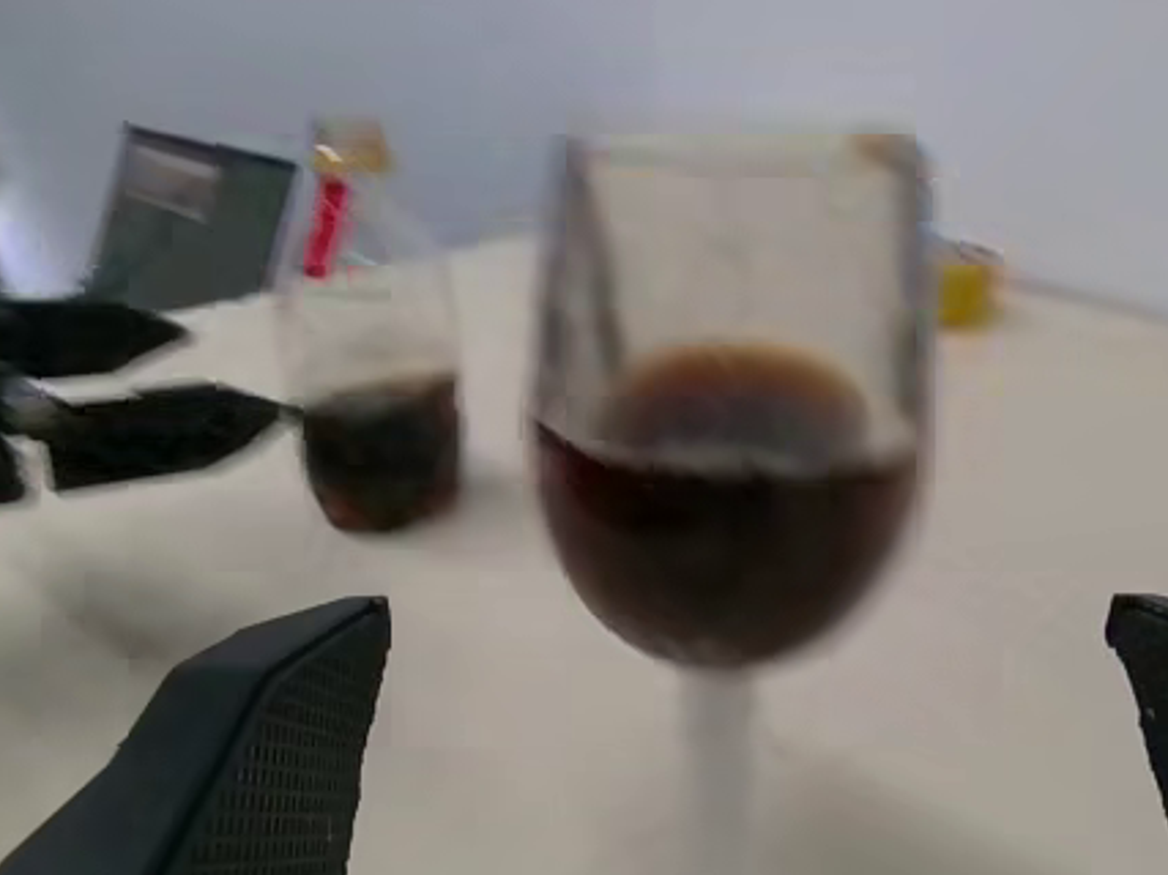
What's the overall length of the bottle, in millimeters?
152
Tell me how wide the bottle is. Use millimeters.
66
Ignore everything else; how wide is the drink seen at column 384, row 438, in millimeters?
61
